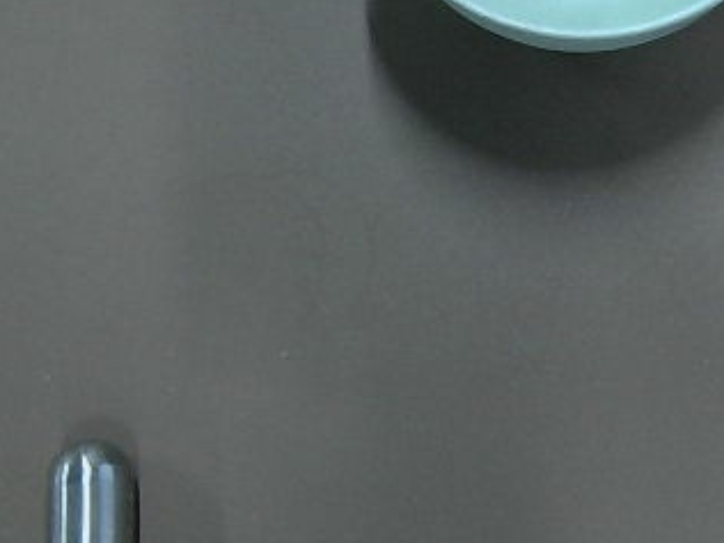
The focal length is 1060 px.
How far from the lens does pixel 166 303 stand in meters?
0.35

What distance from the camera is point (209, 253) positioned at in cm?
35.1

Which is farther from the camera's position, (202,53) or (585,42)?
(202,53)

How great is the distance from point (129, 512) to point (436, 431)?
0.309 ft

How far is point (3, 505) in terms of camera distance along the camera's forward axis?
349mm

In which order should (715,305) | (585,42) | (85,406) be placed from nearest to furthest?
(585,42) → (715,305) → (85,406)

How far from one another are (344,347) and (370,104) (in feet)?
0.26

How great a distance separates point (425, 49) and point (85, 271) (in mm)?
131

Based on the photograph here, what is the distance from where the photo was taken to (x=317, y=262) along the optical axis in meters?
0.34

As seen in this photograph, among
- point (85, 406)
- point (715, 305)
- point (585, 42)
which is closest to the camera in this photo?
point (585, 42)

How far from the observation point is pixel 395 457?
33.1cm

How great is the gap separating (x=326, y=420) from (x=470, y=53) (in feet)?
0.42

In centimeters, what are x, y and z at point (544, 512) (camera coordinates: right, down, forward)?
(5.5, 7.4, 32.1)

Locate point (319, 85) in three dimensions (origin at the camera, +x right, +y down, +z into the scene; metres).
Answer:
(-0.014, -0.061, 0.354)

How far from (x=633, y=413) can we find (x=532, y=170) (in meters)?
0.08

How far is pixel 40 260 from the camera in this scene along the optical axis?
360 mm

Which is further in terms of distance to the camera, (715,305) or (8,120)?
(8,120)

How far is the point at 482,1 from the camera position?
0.32 metres

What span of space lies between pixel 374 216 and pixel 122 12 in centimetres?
11.2

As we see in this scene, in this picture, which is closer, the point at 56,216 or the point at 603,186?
the point at 603,186

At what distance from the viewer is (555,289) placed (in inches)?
13.02

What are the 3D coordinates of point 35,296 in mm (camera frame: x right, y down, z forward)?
(-103, 8, 358)

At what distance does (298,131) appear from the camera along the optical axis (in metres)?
0.35
